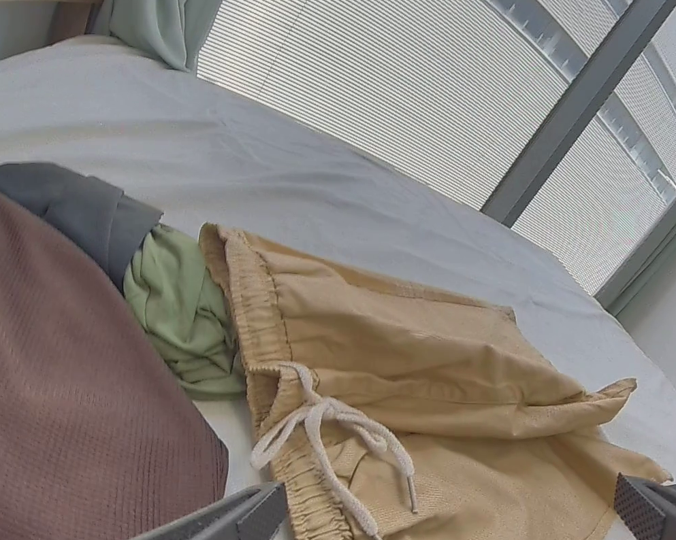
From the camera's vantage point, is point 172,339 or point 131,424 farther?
point 172,339

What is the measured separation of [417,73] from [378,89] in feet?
0.49

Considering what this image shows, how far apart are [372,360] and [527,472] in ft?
0.61

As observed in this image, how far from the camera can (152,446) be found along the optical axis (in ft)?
0.51

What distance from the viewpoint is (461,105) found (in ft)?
4.01

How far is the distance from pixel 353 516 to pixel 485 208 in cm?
154.5

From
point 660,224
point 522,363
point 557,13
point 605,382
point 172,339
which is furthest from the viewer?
point 660,224

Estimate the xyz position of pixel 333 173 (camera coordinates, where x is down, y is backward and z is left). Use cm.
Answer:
(-20.0, -73.8, 1.3)

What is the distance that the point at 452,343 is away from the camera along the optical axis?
250mm

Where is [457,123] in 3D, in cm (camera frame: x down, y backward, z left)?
(-57.9, -126.6, -43.3)

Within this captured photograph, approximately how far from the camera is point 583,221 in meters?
1.48

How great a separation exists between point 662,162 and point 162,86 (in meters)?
2.14

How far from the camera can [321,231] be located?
480 mm

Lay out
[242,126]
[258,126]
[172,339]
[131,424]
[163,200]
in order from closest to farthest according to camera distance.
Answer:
[131,424] < [172,339] < [163,200] < [242,126] < [258,126]

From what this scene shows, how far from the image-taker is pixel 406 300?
42.6 cm

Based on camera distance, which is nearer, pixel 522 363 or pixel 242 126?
pixel 522 363

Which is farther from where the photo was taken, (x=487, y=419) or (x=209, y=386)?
(x=487, y=419)

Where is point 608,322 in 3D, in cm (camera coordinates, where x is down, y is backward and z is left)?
(16.8, -96.2, -92.0)

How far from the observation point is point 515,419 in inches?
10.18

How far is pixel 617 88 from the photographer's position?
1.11 meters

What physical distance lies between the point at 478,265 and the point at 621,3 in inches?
57.83

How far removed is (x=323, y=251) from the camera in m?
0.44

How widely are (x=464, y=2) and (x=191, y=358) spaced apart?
4.388 ft
